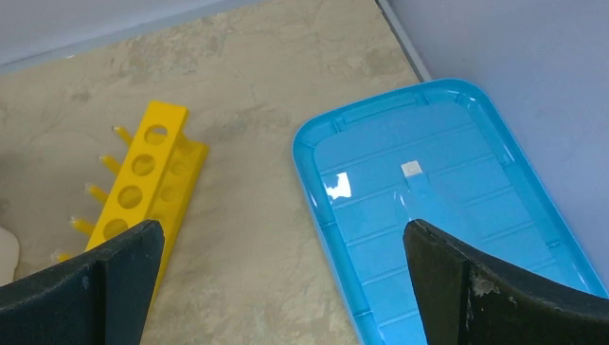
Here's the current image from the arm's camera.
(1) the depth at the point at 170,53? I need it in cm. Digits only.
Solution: 52.4
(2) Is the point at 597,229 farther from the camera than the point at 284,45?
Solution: Nope.
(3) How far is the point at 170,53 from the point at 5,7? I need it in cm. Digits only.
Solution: 19.3
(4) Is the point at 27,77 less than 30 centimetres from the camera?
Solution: Nope.
